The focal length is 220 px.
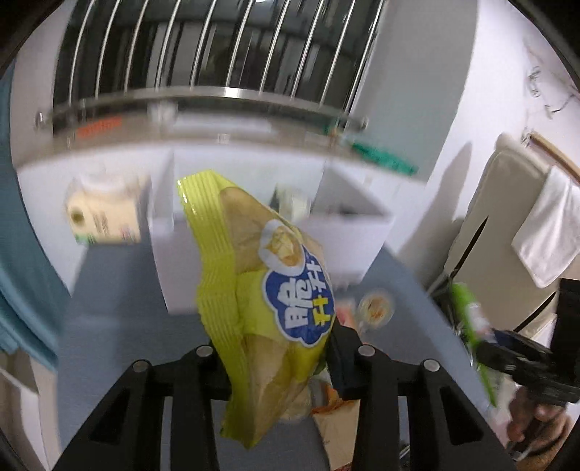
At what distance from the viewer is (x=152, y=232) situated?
0.15 m

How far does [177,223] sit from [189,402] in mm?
138

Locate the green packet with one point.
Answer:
[467, 315]

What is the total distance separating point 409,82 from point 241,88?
0.65 m

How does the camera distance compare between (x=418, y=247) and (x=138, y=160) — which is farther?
(x=418, y=247)

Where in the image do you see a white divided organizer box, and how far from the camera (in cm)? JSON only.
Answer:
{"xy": [347, 232], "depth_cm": 24.0}

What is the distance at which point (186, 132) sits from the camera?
15.65 inches

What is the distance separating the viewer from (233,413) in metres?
0.07

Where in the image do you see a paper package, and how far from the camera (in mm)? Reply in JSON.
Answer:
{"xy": [101, 214], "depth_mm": 235}

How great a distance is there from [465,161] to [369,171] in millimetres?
521

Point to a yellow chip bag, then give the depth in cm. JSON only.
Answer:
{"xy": [261, 290], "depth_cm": 8.2}

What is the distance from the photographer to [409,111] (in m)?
0.62

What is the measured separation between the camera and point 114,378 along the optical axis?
0.14 meters

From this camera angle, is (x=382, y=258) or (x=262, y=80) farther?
(x=262, y=80)

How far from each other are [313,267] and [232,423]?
0.253 feet

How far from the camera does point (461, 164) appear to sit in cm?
61.0

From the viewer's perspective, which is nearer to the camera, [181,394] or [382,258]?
[181,394]

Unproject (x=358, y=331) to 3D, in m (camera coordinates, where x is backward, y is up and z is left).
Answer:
(-0.265, -0.105, -0.094)

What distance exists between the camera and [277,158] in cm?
36.4

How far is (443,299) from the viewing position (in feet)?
3.92

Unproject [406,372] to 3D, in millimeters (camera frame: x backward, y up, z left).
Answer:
(-65, -46, -45)
